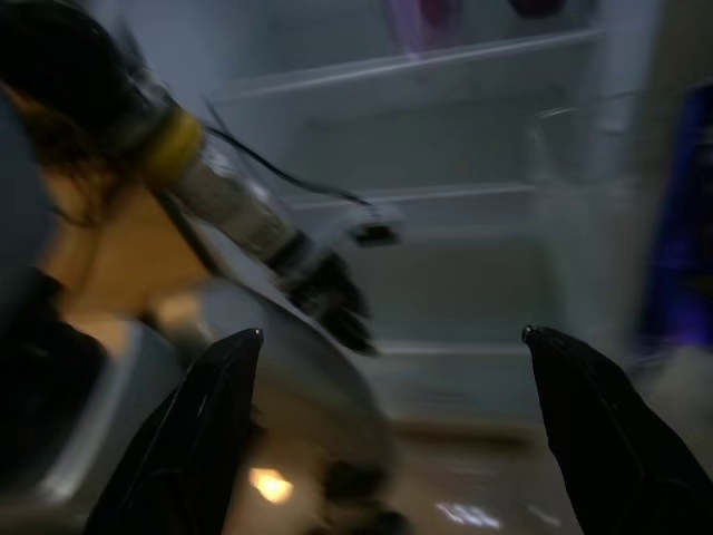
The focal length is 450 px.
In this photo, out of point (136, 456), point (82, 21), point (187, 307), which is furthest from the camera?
point (187, 307)

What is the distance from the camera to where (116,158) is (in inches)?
10.78

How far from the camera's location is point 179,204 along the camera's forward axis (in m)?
0.316

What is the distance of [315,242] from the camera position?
1.239ft

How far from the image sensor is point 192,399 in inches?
3.11

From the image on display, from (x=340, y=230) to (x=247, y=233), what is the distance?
3.38 inches

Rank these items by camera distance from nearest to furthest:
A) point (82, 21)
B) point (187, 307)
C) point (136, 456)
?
point (136, 456), point (82, 21), point (187, 307)

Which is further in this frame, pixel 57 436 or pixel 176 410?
pixel 57 436

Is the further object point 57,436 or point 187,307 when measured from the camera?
point 187,307

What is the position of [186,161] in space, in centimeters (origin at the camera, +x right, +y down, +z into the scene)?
(-10.9, -6.3, 28.7)

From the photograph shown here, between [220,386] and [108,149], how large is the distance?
0.786ft

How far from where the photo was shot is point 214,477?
0.256ft

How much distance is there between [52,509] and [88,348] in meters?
0.083

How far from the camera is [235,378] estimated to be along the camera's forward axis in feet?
0.297

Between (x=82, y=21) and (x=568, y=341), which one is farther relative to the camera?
(x=82, y=21)

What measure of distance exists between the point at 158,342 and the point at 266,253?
10.1 centimetres

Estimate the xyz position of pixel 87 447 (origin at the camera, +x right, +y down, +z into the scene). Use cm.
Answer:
(-14.5, 10.1, 24.0)

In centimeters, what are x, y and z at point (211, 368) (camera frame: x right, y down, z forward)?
(-2.8, 2.1, 8.7)

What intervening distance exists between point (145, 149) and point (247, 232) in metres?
0.093

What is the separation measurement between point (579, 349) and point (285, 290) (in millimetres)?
299

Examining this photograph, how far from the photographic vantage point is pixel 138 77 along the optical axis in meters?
0.257

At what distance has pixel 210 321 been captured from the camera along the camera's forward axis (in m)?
0.350

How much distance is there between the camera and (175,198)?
0.309m
